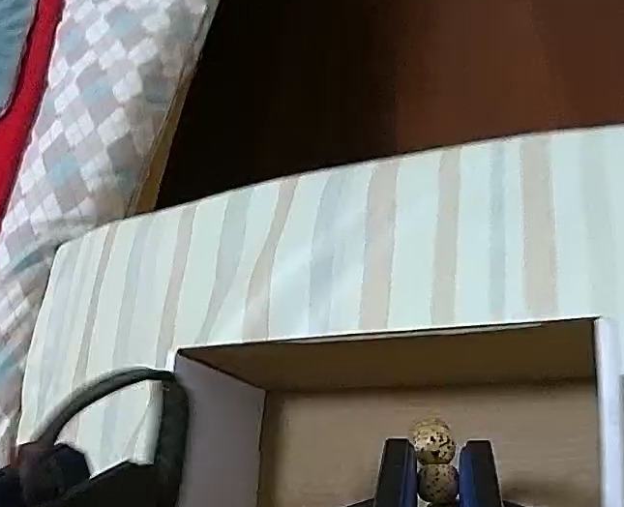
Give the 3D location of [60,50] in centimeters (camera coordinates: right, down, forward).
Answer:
(-28.5, -22.3, 59.3)

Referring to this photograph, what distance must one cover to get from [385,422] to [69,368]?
9.99 inches

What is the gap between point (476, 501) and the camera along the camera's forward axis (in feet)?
0.30

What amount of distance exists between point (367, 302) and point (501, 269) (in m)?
0.07

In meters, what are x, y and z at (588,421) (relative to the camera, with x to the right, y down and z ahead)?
(0.112, 0.069, 0.219)

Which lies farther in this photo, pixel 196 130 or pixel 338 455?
pixel 196 130

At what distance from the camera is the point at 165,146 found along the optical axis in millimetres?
585

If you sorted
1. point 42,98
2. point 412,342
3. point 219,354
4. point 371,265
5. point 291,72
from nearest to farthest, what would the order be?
point 412,342
point 219,354
point 371,265
point 42,98
point 291,72

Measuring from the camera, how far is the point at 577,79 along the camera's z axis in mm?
827

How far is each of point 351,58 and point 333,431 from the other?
3.049 feet

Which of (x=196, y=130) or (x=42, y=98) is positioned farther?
(x=196, y=130)

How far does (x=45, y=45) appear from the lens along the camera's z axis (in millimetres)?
599

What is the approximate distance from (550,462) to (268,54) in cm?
114.2

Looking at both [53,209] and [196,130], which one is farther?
[196,130]

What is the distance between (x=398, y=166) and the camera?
327 mm

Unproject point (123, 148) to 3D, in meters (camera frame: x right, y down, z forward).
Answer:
(-0.175, -0.097, 0.525)

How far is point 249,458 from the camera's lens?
11.20 inches

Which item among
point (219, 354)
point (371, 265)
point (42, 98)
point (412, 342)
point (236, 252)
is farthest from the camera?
point (42, 98)

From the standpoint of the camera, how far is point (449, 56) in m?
0.97

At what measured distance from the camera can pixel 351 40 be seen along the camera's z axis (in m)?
1.11

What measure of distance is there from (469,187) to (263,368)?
0.455 feet

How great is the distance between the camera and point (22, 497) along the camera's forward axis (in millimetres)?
159

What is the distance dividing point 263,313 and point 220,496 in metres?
0.11
